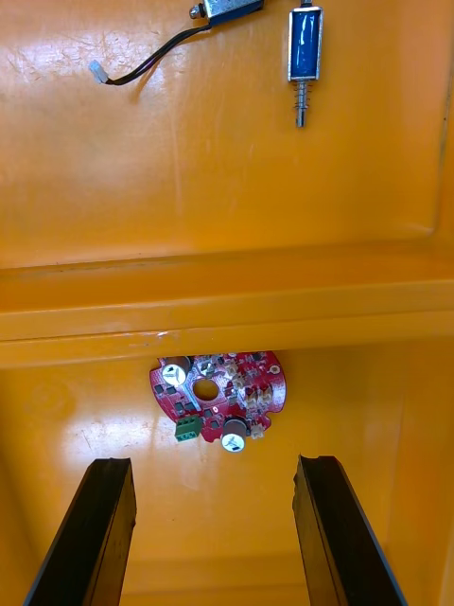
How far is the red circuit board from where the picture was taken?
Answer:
~24.4 centimeters
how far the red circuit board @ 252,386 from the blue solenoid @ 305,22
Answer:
~20.4 centimeters
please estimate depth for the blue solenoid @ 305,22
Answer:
~17.5 centimeters
